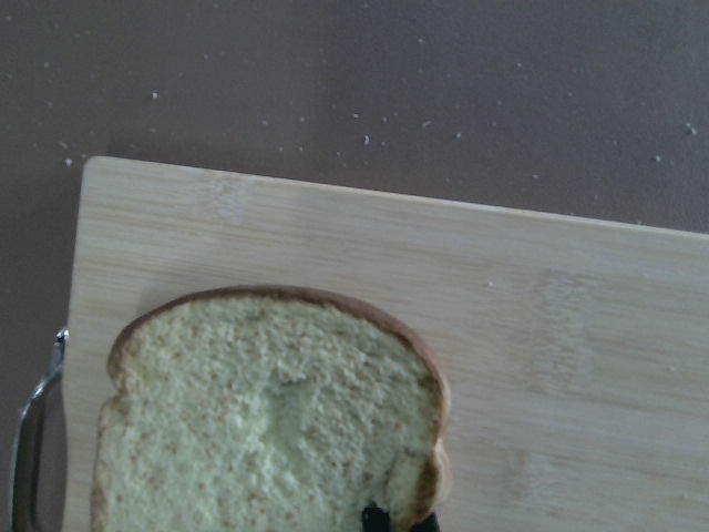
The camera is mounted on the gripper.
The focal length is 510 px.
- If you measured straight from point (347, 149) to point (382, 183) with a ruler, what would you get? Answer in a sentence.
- From point (347, 149) to point (382, 183) it is 1.7 cm.
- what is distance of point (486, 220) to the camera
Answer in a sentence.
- Point (486, 220) sits 16.1 cm from the camera.
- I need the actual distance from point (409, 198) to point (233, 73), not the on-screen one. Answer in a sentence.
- The distance of point (409, 198) from point (233, 73) is about 7.8 cm.
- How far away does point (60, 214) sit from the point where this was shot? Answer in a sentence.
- The distance between the camera and point (60, 214) comes out to 19.0 cm.
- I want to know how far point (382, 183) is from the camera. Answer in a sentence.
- Point (382, 183) sits 17.7 cm from the camera.
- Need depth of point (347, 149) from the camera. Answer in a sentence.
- The distance between the camera and point (347, 149) comes out to 17.7 cm.
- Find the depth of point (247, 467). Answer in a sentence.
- By my estimate, point (247, 467) is 15.4 cm from the camera.
